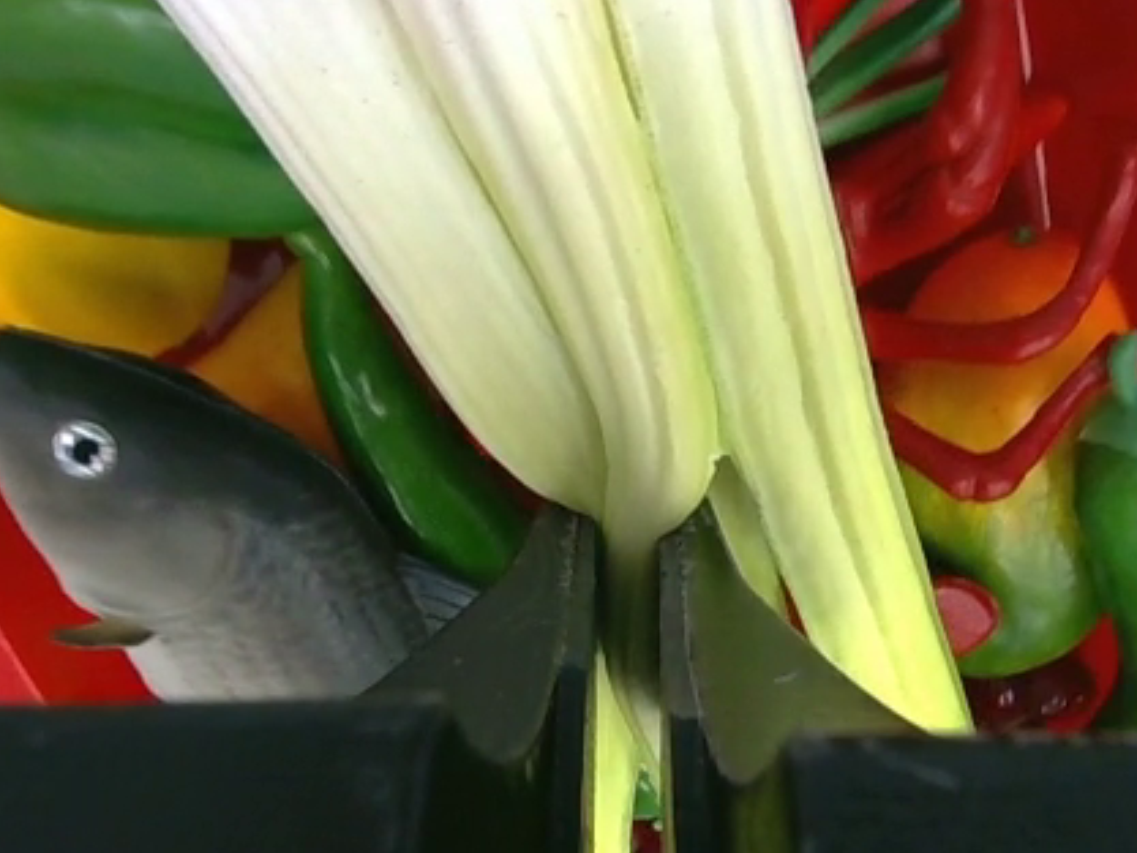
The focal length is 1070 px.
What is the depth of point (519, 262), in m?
0.12
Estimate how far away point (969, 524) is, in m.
0.25
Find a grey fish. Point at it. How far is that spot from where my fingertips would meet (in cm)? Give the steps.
Where the fingertips would meet: at (631, 517), depth: about 14.9 cm
Grey fish: at (224, 557), depth: about 19.9 cm
Ahead = object depth - fingertip depth = 19.9 - 14.9 = 5.0 cm
Right of the fingertips: about -7.6 cm
Down from the fingertips: about 1.4 cm
Total distance = sqrt(ahead^2 + right^2 + down^2) = sqrt(5.0^2 + (-7.6)^2 + 1.4^2) = 9.2 cm
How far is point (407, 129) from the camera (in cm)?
11.3
